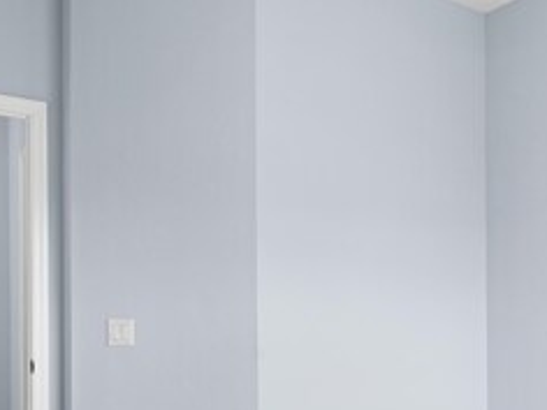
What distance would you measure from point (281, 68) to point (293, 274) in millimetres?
869

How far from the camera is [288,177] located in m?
2.85

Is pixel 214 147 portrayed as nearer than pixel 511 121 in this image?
Yes

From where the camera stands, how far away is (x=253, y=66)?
2845 mm

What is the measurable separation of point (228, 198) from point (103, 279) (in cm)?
63

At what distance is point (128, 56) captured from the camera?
9.75 feet

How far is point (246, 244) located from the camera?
274cm

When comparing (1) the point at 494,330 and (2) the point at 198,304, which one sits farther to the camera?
(1) the point at 494,330

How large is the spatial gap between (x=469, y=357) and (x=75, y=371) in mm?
1912

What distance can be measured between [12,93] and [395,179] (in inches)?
67.0

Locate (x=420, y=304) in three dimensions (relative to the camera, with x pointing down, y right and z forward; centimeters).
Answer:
(50, 74, 316)

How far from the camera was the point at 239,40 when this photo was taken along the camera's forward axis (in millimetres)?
2875

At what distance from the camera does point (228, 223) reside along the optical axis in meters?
2.77

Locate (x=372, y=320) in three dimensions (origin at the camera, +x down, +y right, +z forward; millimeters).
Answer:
(547, 468, 2996)

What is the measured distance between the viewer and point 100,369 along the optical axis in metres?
2.80

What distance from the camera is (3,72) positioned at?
10.1 feet

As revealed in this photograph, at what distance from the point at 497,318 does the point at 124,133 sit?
2.02m

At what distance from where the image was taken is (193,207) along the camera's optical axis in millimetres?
2815

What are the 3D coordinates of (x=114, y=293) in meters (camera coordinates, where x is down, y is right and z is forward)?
(0.38, -0.64, 2.84)

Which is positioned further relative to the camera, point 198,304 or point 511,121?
point 511,121

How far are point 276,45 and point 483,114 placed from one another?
4.21 feet
